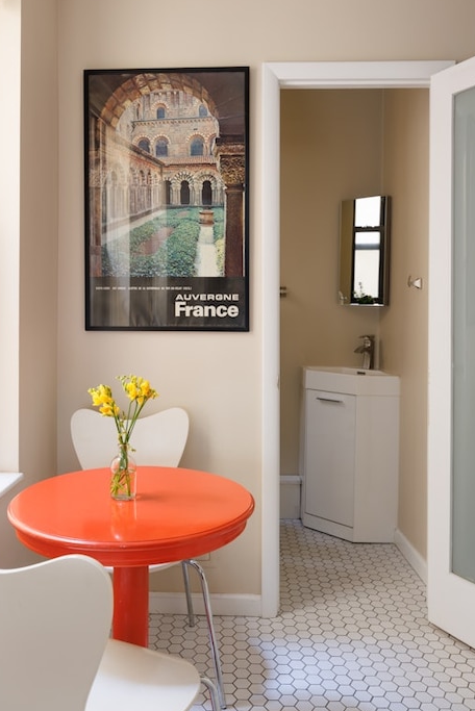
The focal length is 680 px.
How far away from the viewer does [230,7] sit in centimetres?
276

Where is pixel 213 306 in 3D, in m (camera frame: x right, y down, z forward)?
(-0.10, -0.21, 2.84)

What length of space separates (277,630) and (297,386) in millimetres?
1694

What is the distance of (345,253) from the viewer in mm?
4052

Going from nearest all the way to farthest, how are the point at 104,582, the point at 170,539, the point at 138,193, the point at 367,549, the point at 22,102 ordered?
the point at 104,582 → the point at 170,539 → the point at 22,102 → the point at 138,193 → the point at 367,549

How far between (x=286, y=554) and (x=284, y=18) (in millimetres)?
2555

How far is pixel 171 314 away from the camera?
284 centimetres

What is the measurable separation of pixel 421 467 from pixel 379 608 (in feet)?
2.28

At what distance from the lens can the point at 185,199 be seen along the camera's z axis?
2.79 m

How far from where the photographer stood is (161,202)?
2.80 meters

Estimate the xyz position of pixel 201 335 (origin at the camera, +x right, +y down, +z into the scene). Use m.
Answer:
(-0.15, -0.09, 2.86)

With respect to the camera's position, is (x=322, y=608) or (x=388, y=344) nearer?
(x=322, y=608)

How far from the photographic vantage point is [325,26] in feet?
9.08

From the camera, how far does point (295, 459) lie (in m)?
4.21

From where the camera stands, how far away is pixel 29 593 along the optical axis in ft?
3.73

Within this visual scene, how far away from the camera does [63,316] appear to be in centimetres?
286

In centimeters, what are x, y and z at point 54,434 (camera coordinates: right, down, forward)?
(-77, 33, 285)

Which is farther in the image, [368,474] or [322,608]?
[368,474]

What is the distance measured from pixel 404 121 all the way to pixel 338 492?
6.68 feet

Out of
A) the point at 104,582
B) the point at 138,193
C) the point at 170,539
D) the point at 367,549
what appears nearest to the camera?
the point at 104,582

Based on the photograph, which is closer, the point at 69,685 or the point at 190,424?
the point at 69,685

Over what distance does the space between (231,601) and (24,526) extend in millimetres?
1448

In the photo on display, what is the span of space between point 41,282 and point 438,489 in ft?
5.85
